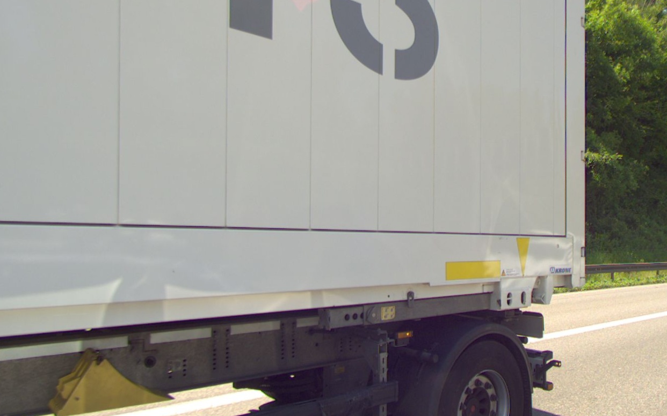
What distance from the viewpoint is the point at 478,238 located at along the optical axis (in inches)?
124

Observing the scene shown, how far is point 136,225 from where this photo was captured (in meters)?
2.00

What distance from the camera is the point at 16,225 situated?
5.92ft

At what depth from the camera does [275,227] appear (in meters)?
2.34

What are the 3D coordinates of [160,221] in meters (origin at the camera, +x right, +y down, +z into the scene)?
(-0.64, 0.05, 2.07)

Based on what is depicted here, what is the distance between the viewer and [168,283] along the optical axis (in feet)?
6.79

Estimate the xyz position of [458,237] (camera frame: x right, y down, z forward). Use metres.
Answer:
(0.73, 0.17, 3.03)

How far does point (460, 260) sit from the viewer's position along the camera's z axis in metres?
3.02

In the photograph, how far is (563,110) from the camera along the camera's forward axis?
12.2 feet

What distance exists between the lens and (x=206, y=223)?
2.18m

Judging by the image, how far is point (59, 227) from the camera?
73.9 inches
